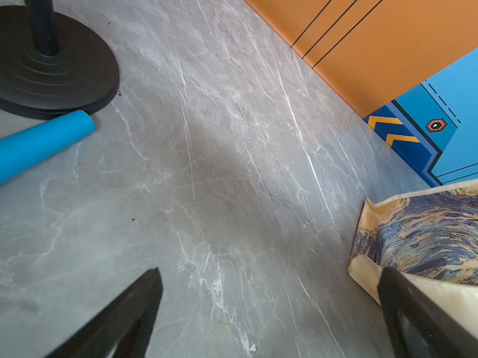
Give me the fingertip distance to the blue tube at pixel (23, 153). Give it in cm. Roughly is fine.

Approximately 21 cm.

